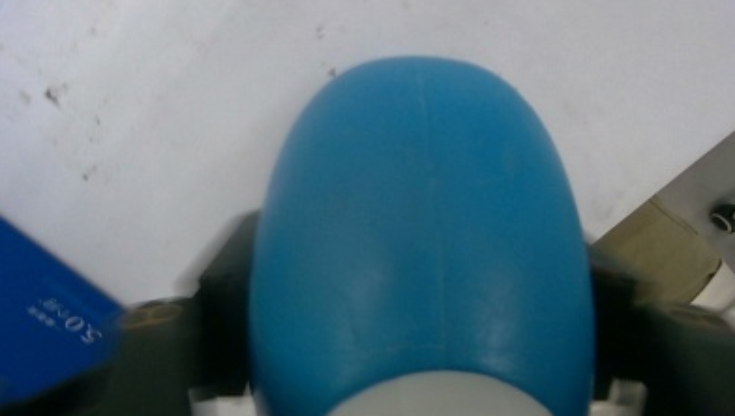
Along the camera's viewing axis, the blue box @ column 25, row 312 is 0.192 meters out.
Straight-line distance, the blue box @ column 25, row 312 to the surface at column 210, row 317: 0.181 meters.
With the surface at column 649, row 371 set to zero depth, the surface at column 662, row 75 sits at 0.138 meters.
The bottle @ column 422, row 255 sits 0.066 meters from the camera.
